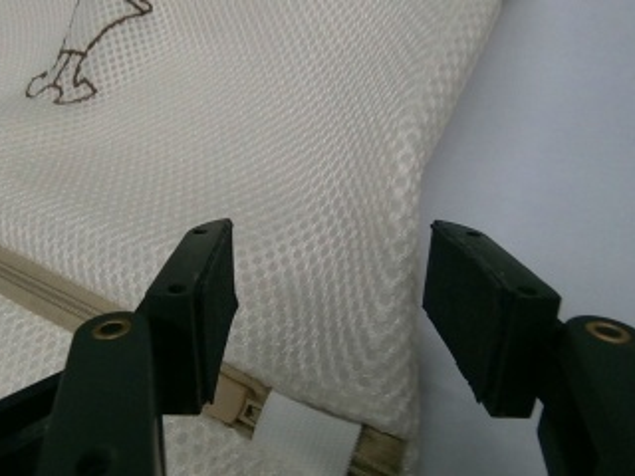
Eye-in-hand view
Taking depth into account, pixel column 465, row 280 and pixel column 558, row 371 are 2.2 cm apart.
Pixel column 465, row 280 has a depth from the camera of 8.4 cm.
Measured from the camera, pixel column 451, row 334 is 8.8 cm away.
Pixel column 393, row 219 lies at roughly 11.8 cm from the camera.
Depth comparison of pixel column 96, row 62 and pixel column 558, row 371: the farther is pixel column 96, row 62.
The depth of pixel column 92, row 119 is 21.0 cm.
